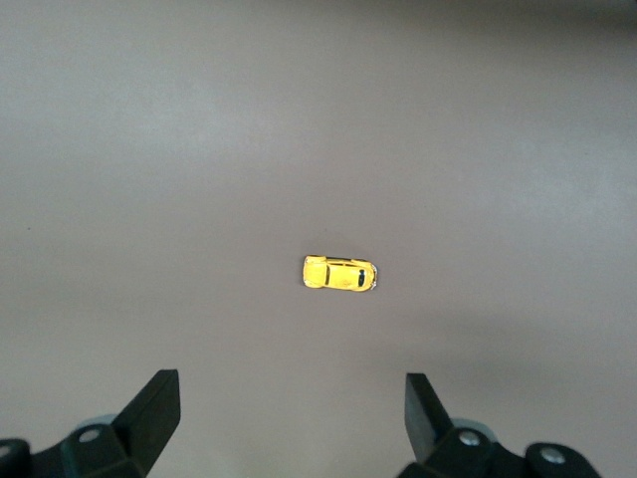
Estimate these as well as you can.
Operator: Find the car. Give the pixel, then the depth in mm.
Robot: <339, 272>, 564 mm
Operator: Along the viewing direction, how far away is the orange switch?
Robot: no orange switch in view
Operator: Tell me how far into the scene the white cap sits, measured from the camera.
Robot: white cap not visible
